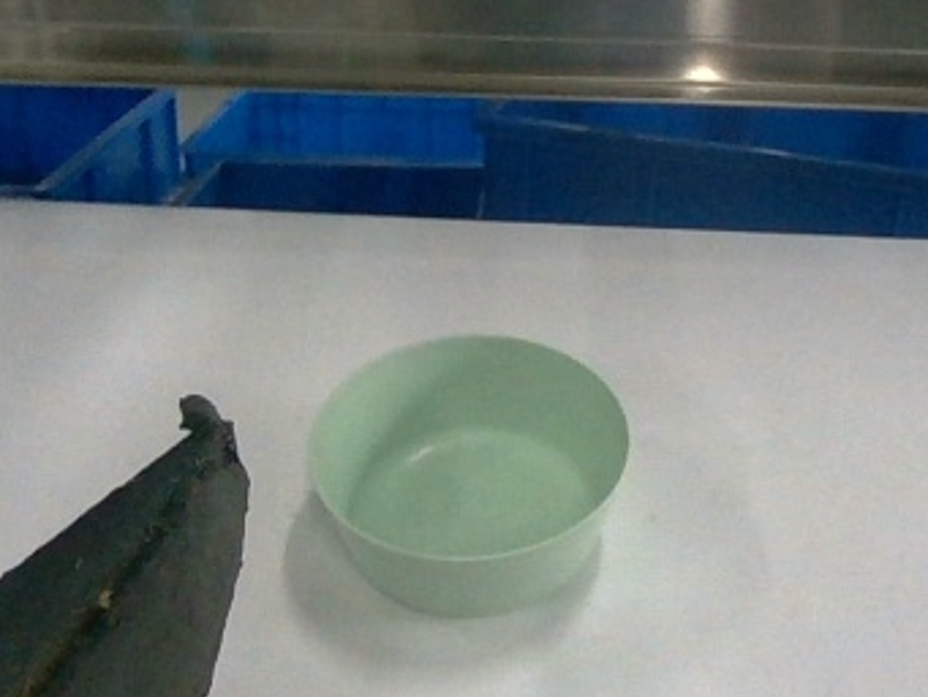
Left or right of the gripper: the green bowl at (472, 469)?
Left.
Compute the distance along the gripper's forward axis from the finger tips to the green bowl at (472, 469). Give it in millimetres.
Approximately 264 millimetres.
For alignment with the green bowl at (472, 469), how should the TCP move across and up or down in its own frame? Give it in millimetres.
67 millimetres left, 246 millimetres down.
